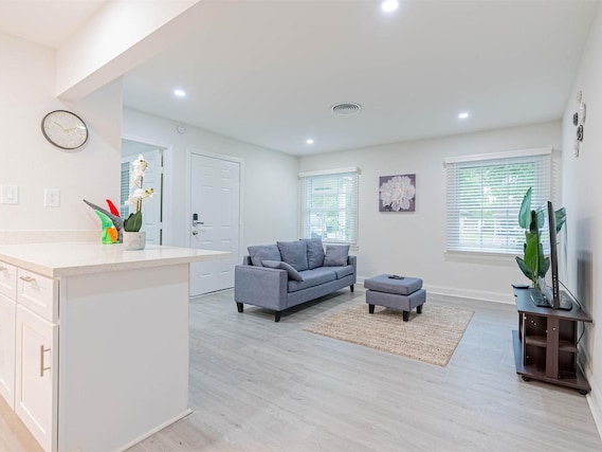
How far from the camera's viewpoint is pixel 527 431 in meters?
1.75

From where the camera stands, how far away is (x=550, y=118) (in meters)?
4.15

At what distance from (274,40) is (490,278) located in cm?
423

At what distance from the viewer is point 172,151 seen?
4.35 m

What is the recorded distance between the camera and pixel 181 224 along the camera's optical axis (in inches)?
175

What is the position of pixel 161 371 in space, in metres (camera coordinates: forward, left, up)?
(1.67, 0.72, -0.75)

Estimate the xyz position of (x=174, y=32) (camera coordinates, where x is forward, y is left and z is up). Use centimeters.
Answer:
(166, 65, 99)

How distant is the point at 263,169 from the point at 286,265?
104 inches

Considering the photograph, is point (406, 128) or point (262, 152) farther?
point (262, 152)

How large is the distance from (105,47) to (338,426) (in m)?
2.60

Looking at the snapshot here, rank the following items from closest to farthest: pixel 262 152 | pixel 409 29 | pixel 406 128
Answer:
pixel 409 29 → pixel 406 128 → pixel 262 152

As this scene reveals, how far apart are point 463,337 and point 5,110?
4169 millimetres

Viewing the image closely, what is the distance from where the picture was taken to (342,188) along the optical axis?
610 centimetres

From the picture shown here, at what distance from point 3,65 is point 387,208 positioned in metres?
4.91

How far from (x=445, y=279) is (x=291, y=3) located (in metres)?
4.37

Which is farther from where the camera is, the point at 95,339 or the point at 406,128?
the point at 406,128

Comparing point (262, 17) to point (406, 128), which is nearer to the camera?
point (262, 17)

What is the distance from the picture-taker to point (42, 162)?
2380 millimetres

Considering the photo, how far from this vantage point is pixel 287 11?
6.83 ft

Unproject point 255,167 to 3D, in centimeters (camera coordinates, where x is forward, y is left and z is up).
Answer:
(566, 79, 101)

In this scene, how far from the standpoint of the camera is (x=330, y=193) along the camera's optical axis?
625 cm

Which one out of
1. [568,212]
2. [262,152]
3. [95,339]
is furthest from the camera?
[262,152]

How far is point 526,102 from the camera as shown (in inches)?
143
